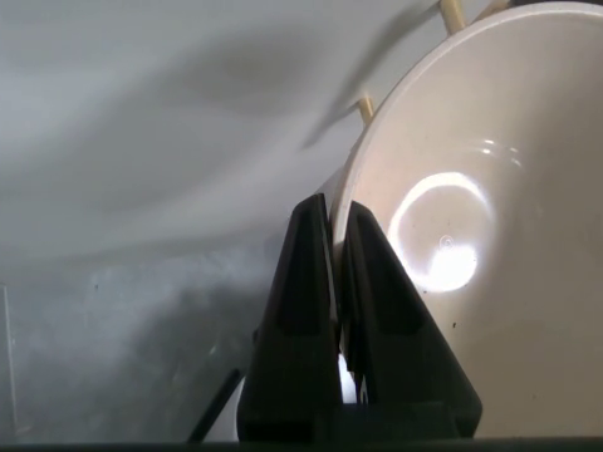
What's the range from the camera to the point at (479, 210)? About 174 mm
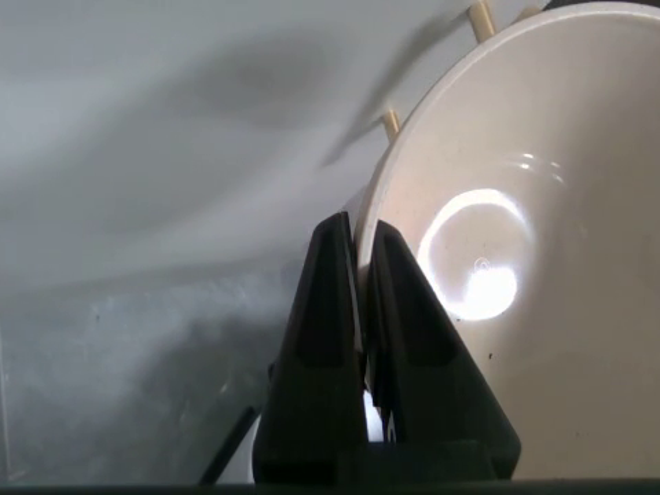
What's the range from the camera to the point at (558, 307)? About 177 mm
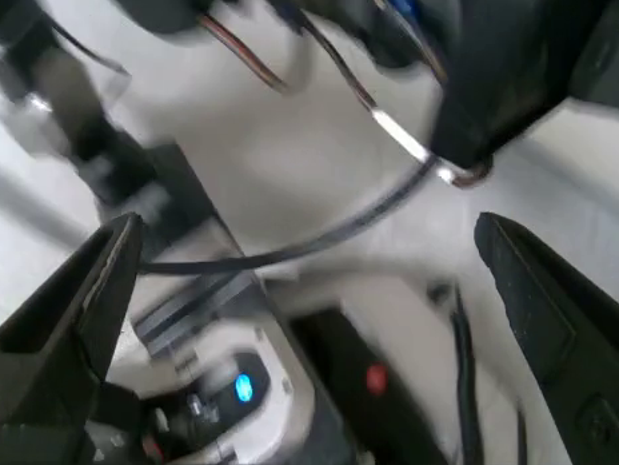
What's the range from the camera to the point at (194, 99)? About 716 mm
